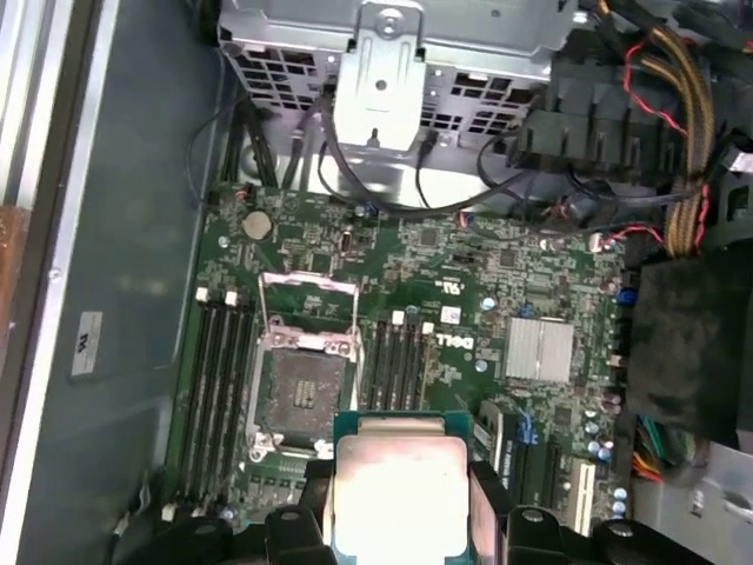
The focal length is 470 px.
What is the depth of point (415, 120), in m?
0.260
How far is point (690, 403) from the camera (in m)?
0.246
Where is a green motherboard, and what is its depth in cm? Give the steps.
Position in the image: (477, 324)
Endpoints: (184, 349), (602, 396)
Size in pixels = sqrt((602 - 184)**2 + (396 - 349)**2) = 421 px
True size ~ 29.8 cm
Depth = focal length * true size / size in pixels = 470 * 29.8 / 421 = 33.3 cm
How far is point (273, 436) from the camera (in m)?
0.324
